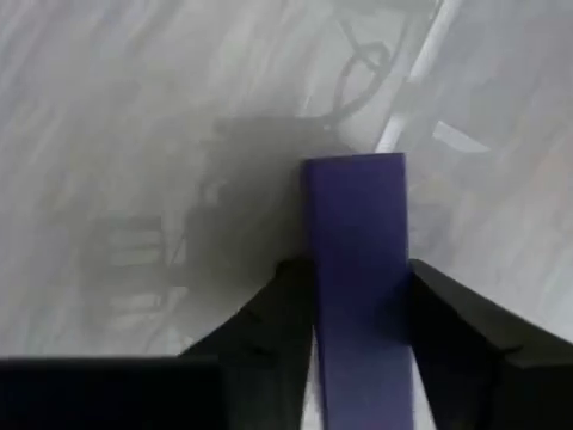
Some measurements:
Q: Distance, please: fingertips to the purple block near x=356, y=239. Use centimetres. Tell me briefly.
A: The gap from the gripper tips to the purple block near x=356, y=239 is around 2.2 cm.
